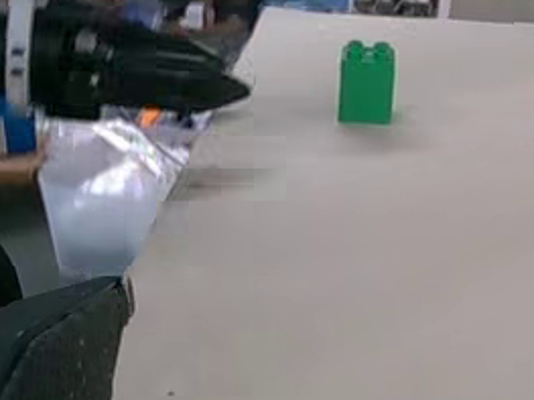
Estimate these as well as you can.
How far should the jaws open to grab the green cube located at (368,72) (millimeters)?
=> 32mm
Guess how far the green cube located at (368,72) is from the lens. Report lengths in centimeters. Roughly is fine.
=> 47cm
